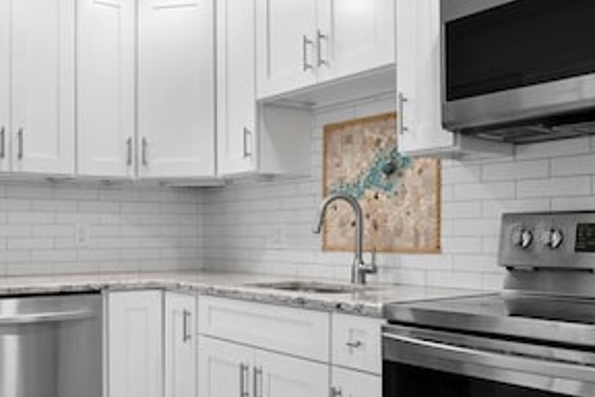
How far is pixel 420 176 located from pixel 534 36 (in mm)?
854

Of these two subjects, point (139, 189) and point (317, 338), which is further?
point (139, 189)

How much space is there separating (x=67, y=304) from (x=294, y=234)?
1137 mm

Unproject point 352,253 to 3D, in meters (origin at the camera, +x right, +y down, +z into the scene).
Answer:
(0.22, 0.24, 3.10)

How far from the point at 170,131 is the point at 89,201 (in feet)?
1.90

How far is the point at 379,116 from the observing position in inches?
118

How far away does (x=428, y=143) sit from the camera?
7.83ft

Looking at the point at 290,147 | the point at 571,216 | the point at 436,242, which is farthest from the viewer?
the point at 290,147

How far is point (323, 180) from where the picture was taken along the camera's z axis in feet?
10.7

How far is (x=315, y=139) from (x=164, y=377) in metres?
1.28

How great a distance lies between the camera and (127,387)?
9.65 feet

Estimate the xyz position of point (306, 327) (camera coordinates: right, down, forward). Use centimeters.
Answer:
(2, 42, 232)

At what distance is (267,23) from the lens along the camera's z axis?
3.12m

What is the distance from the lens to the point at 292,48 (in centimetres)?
298

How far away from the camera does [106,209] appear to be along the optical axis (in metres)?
3.61

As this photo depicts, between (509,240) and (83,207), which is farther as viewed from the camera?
(83,207)

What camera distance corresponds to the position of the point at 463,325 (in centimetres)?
179

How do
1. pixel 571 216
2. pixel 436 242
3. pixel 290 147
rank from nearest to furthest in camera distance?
1. pixel 571 216
2. pixel 436 242
3. pixel 290 147

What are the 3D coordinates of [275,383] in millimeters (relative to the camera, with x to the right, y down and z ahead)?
(-80, 648, 2448)

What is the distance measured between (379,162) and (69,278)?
1.47m

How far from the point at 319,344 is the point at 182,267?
1762mm

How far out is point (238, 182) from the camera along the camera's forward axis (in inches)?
146
